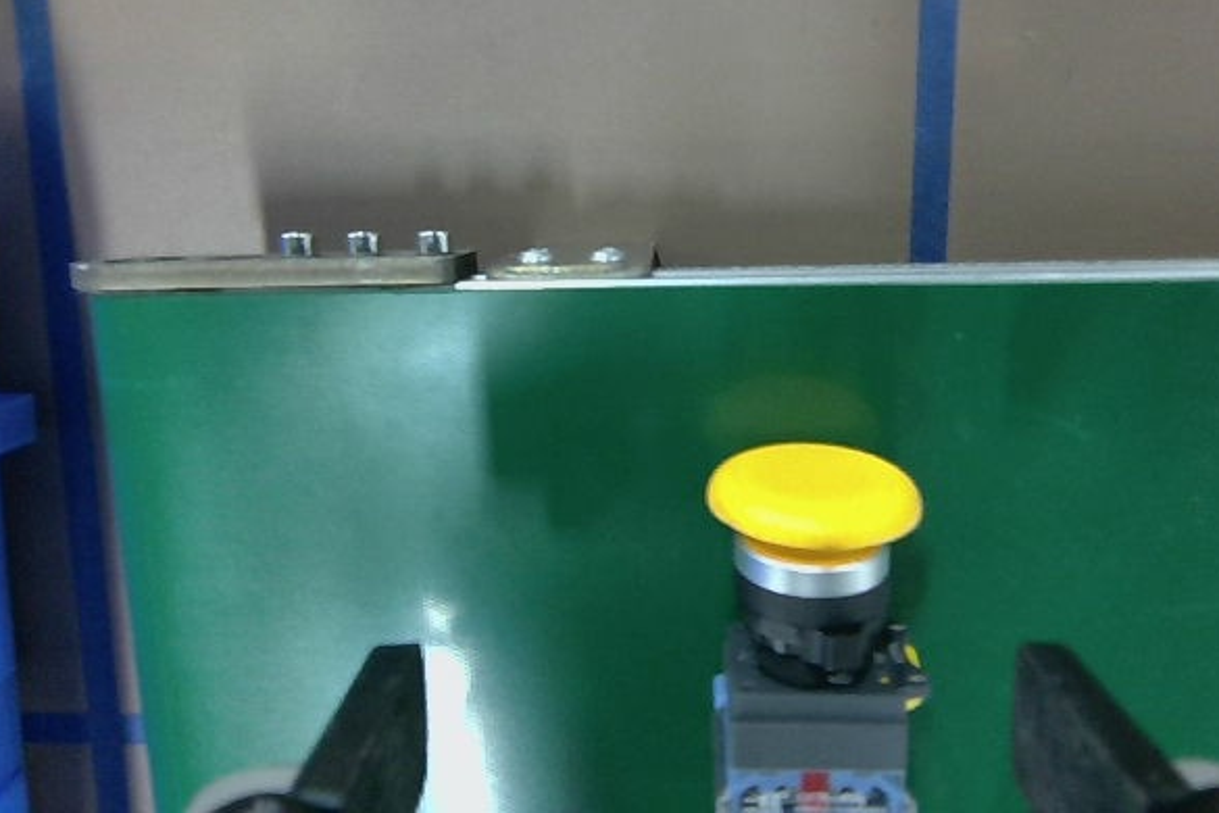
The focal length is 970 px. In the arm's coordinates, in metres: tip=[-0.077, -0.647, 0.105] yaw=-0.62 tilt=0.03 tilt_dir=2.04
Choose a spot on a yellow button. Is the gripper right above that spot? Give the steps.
Yellow button: at (830, 501)
Where the gripper would land: (718, 565)
Offset right in the picture ≈ 0.022 m
Offset up in the picture ≈ 0.018 m
Picture right, in the arm's axes = (cos(yaw), sin(yaw)) = (cos(-0.62), sin(-0.62)) = (0.814, -0.581)
Picture up, in the arm's axes = (-sin(yaw), cos(yaw)) = (0.581, 0.814)
Move = offset right × picture right + offset up × picture up = 0.022 × (0.814, -0.581) + 0.018 × (0.581, 0.814) = (0.028, 0.002) m
New position = tip + move = (-0.077, -0.647) + (0.028, 0.002) = (-0.049, -0.645) m
Length of the move = √(0.028² + 0.002²) = 0.028 m
Lined up (within 0.02 m)? 0.028 ≥ 0.02, so no
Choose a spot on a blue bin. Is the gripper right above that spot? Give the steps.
Blue bin: at (7, 415)
Where the gripper would land: (718, 565)
Offset right in the picture ≈ -0.189 m
Offset up in the picture ≈ 0.024 m
Picture right, in the arm's axes = (cos(yaw), sin(yaw)) = (cos(-0.62), sin(-0.62)) = (0.814, -0.581)
Picture up, in the arm's axes = (-sin(yaw), cos(yaw)) = (0.581, 0.814)
Move = offset right × picture right + offset up × picture up = -0.189 × (0.814, -0.581) + 0.024 × (0.581, 0.814) = (-0.140, 0.129) m
New position = tip + move = (-0.077, -0.647) + (-0.140, 0.129) = (-0.217, -0.518) m
Length of the move = √((-0.140)² + 0.129²) = 0.190 m
Lined up (within 0.02 m)? 0.190 ≥ 0.02, so no
